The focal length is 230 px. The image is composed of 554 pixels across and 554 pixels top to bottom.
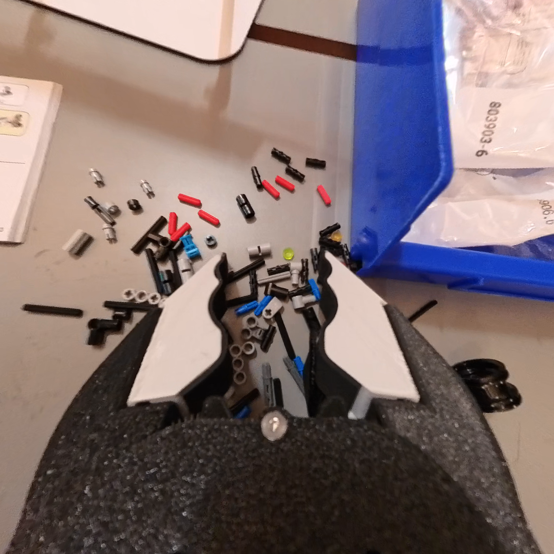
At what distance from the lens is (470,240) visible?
138 mm

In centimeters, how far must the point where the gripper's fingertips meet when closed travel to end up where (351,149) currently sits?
11.9

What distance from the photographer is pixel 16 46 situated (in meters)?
0.178

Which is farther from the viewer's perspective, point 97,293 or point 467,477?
point 97,293

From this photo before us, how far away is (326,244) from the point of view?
170mm

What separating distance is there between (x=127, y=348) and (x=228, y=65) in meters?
0.237

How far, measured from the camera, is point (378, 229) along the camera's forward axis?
123 millimetres

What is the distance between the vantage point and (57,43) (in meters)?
0.183

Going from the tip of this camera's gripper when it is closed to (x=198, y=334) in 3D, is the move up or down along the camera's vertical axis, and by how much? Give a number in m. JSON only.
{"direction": "down", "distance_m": 0.035}

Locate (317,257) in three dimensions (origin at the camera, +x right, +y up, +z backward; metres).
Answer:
(0.029, 0.014, -0.166)

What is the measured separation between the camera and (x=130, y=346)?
0.075 meters

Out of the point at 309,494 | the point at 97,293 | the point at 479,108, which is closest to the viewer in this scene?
the point at 309,494

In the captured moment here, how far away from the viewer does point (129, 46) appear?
19.0cm

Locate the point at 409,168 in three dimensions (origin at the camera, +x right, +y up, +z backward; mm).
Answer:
(56, 46, -98)

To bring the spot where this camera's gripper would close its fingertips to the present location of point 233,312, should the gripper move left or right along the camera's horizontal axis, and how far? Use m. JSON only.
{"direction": "left", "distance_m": 0.028}

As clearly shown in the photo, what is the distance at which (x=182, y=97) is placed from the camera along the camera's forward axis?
186 mm

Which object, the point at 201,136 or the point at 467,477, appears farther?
the point at 201,136

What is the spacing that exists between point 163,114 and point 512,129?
22.3 cm

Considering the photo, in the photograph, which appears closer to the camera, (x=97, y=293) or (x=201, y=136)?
(x=97, y=293)

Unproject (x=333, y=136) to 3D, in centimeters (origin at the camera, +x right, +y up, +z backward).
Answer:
(4.8, 11.8, -19.4)

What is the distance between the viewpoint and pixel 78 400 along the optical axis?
0.060 meters

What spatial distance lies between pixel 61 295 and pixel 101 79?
16.9 centimetres

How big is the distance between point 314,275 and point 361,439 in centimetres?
12.3

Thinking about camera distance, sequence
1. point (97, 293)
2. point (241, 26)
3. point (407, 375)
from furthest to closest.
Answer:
point (241, 26) > point (97, 293) > point (407, 375)

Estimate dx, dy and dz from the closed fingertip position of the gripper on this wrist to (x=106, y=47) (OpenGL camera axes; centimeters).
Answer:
(-13.6, 17.0, -3.5)

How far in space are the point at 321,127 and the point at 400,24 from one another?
7.8 centimetres

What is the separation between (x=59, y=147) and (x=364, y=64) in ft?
0.777
